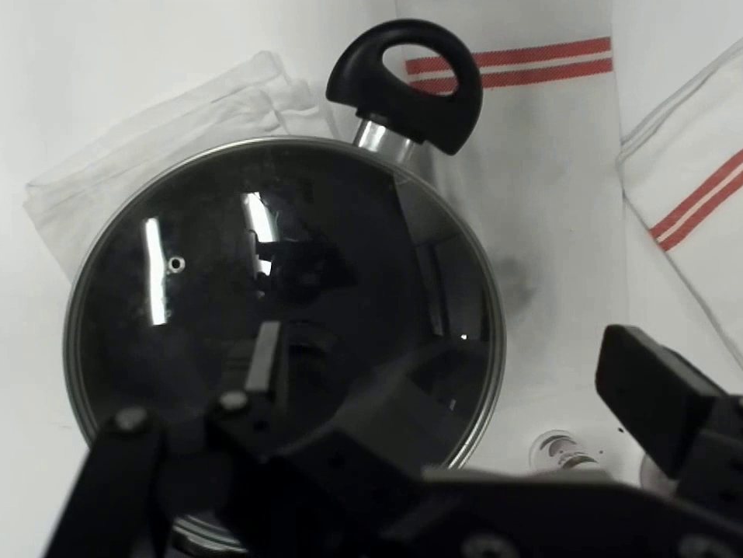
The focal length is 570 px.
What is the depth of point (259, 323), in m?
0.299
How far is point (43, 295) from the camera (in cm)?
40.5
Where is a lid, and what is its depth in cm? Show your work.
Position in the image: (286, 230)
Edges: (79, 278), (500, 315)
Apparent size = √((500 - 79)² + (315 - 278)²) = 423 px
Real size ≈ 23.1 cm
Depth = focal length · real size / apparent size = 570 · 23.1 / 423 = 31.1 cm
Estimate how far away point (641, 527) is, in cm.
8.7
